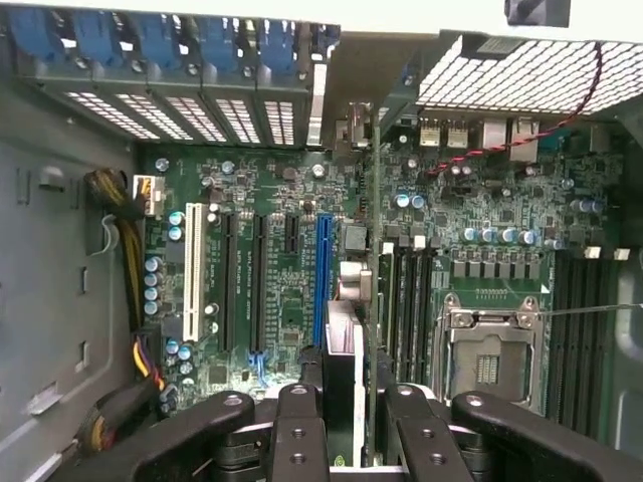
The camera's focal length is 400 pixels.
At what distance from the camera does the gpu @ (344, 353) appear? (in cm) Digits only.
11.9
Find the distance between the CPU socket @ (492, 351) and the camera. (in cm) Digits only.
26.6
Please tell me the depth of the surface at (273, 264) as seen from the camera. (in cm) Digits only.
25.7
